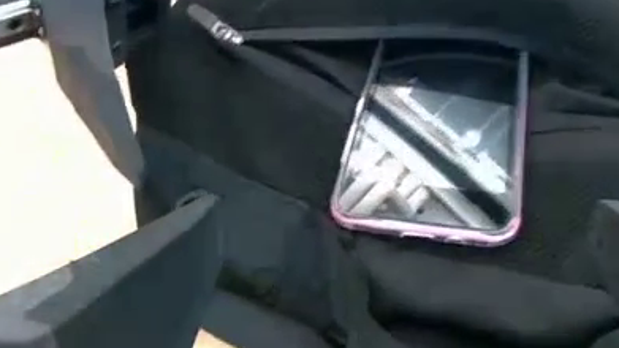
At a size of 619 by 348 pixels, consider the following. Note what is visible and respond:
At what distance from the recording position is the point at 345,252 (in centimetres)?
21.4

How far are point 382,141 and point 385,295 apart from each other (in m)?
0.068

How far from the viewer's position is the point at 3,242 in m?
0.275

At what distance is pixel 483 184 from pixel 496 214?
0.048 feet

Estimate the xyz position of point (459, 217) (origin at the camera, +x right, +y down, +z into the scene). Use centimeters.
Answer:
(6.1, 1.8, 20.4)

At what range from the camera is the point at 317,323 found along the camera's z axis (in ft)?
0.671

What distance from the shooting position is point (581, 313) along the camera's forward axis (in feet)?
0.571

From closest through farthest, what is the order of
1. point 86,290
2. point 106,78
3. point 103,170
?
point 86,290 < point 106,78 < point 103,170

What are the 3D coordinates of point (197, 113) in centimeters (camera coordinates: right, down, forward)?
(-5.5, -3.1, 26.1)

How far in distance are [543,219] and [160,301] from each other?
161 millimetres

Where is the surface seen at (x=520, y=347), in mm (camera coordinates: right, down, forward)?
(76, 62, 181)

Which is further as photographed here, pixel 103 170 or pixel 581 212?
pixel 103 170

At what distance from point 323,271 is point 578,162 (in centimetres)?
11.2

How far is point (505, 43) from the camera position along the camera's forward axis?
225 millimetres

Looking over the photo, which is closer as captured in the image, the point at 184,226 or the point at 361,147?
the point at 184,226

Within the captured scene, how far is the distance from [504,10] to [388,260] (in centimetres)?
12.3

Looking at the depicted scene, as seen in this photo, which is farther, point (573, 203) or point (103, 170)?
point (103, 170)

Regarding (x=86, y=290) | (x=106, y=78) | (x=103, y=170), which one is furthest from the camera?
(x=103, y=170)

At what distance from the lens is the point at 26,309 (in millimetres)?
66

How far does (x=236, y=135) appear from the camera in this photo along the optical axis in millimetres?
254

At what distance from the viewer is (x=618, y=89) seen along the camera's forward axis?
0.209m

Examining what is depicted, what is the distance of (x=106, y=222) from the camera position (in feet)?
0.917

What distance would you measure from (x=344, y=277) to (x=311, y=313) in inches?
0.75
